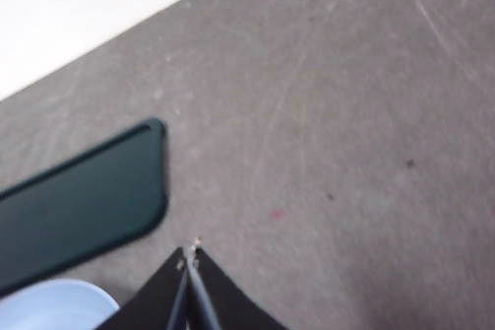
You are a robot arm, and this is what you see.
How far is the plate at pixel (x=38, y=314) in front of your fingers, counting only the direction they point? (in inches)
6.9 inches
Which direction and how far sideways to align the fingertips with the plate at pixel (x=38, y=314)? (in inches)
Left by 4.5 inches
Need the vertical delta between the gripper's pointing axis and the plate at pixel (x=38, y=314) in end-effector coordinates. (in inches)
Down by 6.0 inches
